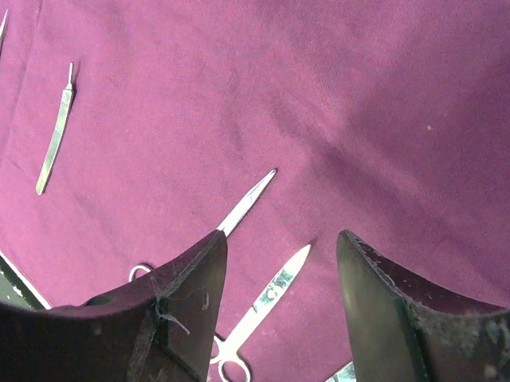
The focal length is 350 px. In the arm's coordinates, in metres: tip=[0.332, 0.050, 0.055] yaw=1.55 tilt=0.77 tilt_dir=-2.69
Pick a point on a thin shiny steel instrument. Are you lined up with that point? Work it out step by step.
Thin shiny steel instrument: at (67, 95)
Going straight down, the gripper lands at: (318, 210)
Gap right in the picture: about -0.198 m
Gap up in the picture: about 0.070 m
Picture right, in the arm's axes = (cos(yaw), sin(yaw)) = (cos(1.55), sin(1.55)) = (0.021, 1.000)
Picture up, in the arm's axes = (-sin(yaw), cos(yaw)) = (-1.000, 0.021)
Move = gap right * picture right + gap up * picture up = -0.198 * (0.021, 1.000) + 0.070 * (-1.000, 0.021) = (-0.074, -0.197) m
New position = tip + move = (0.332, 0.050) + (-0.074, -0.197) = (0.258, -0.147) m
Distance to move = sqrt((-0.074)^2 + (-0.197)^2) = 0.210 m
Lined up (within 0.02 m)? 0.210 >= 0.02, so no
